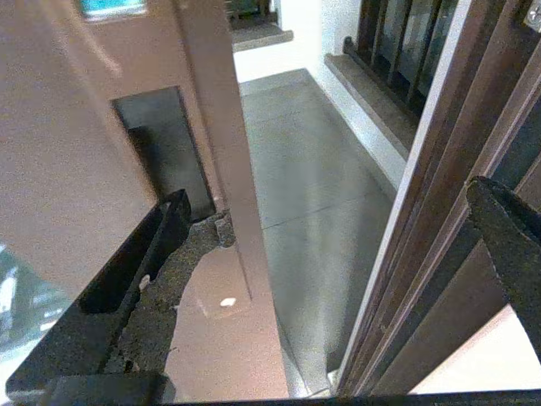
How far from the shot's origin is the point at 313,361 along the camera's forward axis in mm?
1101

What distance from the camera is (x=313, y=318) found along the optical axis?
1.166m

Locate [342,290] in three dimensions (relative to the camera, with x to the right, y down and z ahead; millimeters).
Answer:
(246, 295, 1207)

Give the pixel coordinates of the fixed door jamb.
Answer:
[450,169]

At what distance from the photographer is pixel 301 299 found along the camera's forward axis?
1.197m

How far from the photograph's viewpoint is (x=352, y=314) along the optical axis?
1.165m

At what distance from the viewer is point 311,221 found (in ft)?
4.398

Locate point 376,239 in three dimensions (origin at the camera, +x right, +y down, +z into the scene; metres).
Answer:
(0.391, 0.135, 1.291)

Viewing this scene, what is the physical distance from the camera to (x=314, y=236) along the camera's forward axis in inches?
51.60

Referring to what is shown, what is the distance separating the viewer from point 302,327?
1152mm

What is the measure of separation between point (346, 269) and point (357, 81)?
2.346ft

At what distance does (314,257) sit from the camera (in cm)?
126.8

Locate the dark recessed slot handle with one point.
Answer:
(163, 146)
